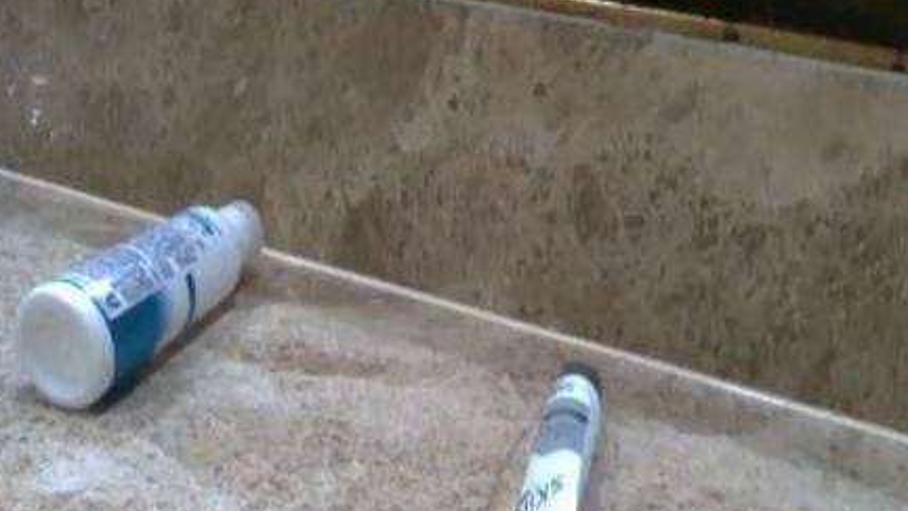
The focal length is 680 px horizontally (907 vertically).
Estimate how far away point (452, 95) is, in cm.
35.1
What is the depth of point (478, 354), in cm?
33.8
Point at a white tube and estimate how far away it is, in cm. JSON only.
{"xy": [95, 326], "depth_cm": 25.7}
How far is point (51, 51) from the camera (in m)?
0.429
